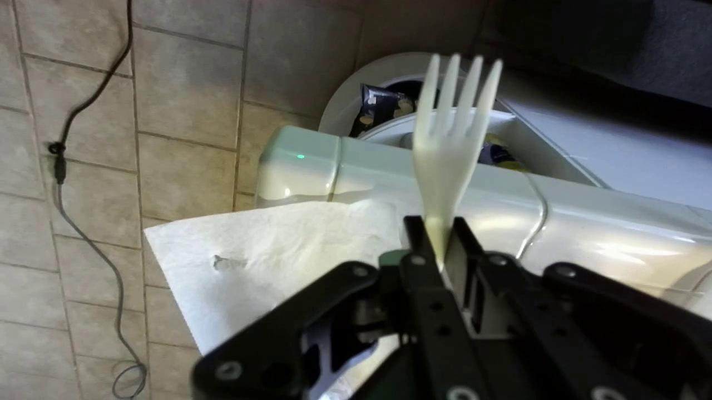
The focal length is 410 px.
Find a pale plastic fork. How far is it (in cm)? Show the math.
Pixel: (448, 155)
Opposite edges: (412, 151), (475, 167)
Apparent size = √((475 − 412)² + (167 − 151)²) = 65 px
Actual size ≈ 2.6 cm
Depth = focal length × actual size ÷ apparent size = 410 × 2.6 ÷ 65 = 16.4 cm
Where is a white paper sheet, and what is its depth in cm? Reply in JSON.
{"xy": [267, 244], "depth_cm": 30.2}
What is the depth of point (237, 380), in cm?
8.1
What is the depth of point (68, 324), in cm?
169.8
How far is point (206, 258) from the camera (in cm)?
30.3
